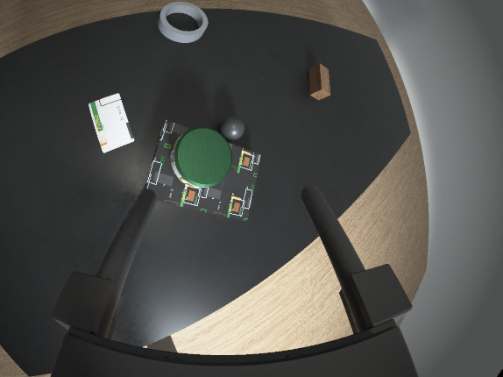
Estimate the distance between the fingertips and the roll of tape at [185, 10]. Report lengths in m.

approx. 0.412 m

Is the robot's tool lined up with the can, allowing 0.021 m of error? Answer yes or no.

no

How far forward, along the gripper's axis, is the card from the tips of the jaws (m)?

approx. 0.169 m

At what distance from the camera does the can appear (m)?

approx. 0.282 m

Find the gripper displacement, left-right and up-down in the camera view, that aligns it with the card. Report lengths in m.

left 0.181 m, up 0.012 m

